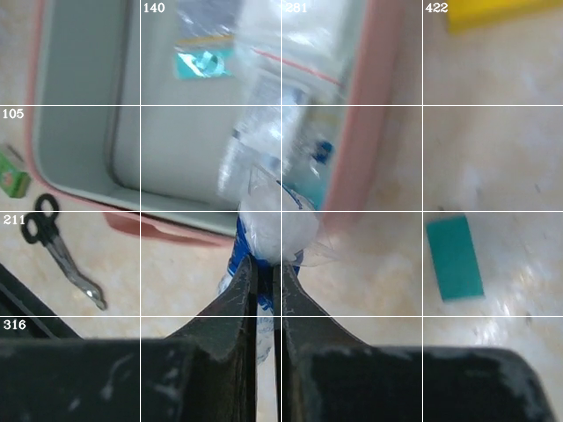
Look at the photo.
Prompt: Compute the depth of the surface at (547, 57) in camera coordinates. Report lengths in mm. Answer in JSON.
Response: {"result_mm": 231}

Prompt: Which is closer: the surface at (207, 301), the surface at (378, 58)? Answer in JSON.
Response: {"result": "surface at (378, 58)"}

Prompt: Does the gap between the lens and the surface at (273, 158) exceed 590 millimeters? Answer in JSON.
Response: {"result": false}

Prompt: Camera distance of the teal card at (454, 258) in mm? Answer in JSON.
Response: {"result_mm": 231}

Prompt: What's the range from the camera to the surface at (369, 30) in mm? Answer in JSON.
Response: {"result_mm": 190}

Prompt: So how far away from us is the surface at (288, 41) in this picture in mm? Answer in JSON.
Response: {"result_mm": 255}

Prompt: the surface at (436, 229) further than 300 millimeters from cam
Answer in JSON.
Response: {"result": false}

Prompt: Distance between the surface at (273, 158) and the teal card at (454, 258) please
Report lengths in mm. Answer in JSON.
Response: {"result_mm": 134}

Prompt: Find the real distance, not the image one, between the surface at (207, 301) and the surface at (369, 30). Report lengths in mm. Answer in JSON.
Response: {"result_mm": 245}

